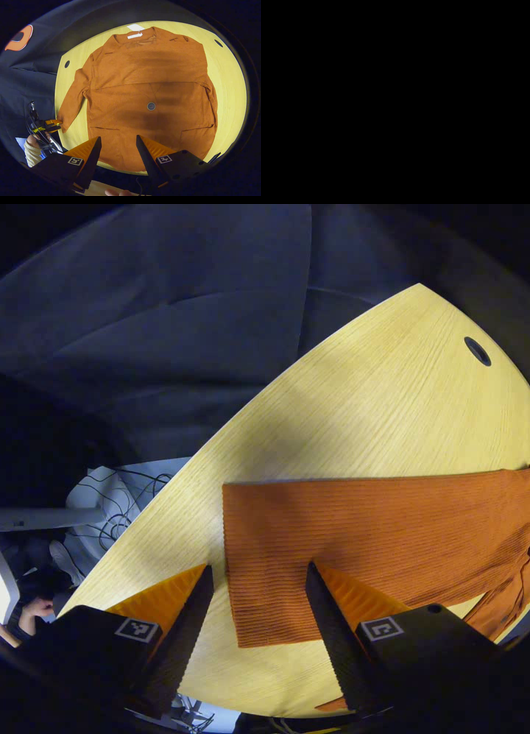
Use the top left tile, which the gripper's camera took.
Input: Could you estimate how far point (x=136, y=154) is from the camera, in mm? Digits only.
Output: 220
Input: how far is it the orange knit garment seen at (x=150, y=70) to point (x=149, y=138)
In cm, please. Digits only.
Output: 20.7
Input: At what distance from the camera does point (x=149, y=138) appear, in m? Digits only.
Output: 0.216
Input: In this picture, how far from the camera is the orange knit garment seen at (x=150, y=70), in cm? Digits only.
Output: 21.9
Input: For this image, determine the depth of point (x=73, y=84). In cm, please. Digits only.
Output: 32.9
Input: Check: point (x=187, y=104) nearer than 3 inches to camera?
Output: Nope.
